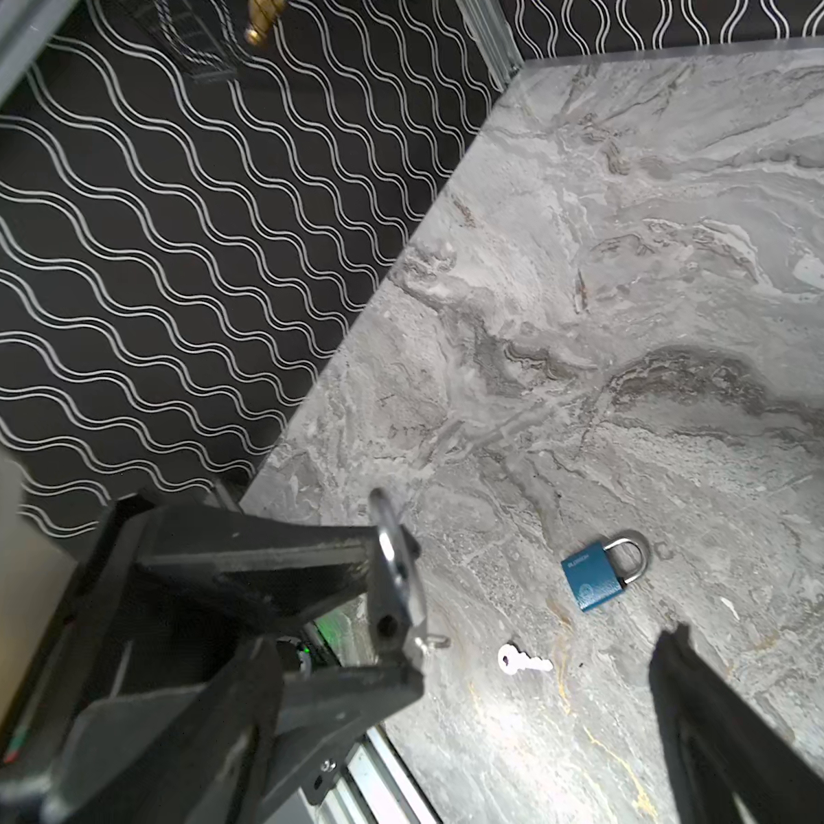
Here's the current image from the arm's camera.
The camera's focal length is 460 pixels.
**Question:** Checking: how far is the small silver key seen at [512, 659] from my camera right now? Report lengths in cm. No need to be exact. Tell me briefly.
**Answer:** Estimated at 36 cm.

**Question:** How far must the fingertips go to be at the padlock seen at [590, 573]? Report lengths in cm. No need to be exact. Tell me briefly.
**Answer:** Something like 28 cm.

**Question:** Does the small silver key seen at [512, 659] sit on the left-hand side of the gripper in this picture? Write 1 for yes and 0 for no.
**Answer:** 0

